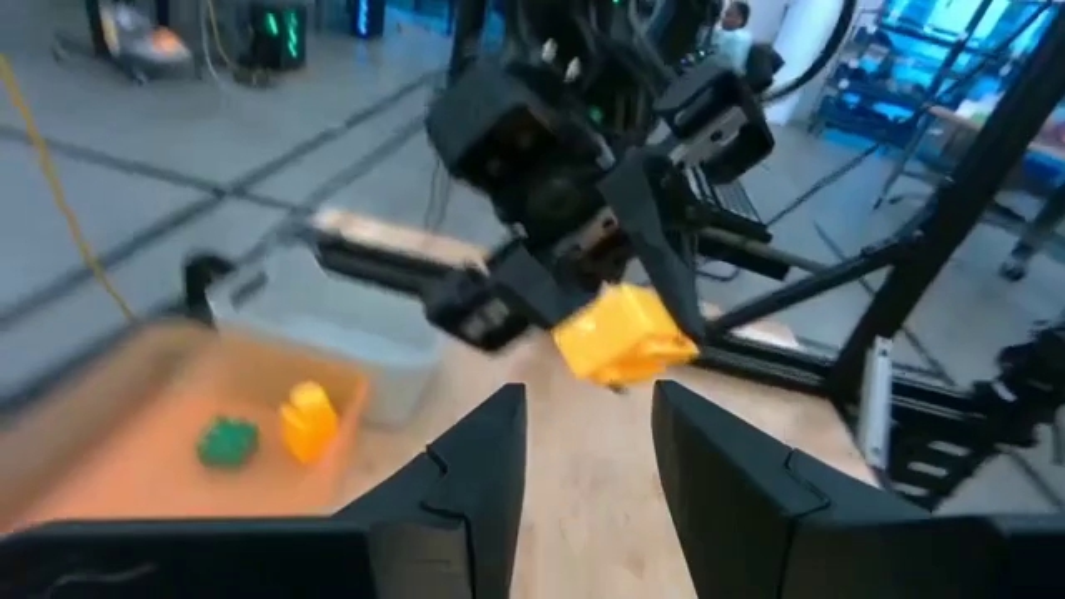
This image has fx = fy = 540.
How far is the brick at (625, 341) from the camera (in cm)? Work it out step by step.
Physical span ≈ 4.0 cm
Edge pixels: (578, 377), (666, 311)
Span in the image = √((666 − 578)² + (377 − 311)²) = 110 px
Distance = focal length × physical span ÷ span in the image = 540 × 4.0 ÷ 110 = 19.6 cm
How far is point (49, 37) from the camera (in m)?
3.718
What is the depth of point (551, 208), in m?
0.251
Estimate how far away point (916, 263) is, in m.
0.595
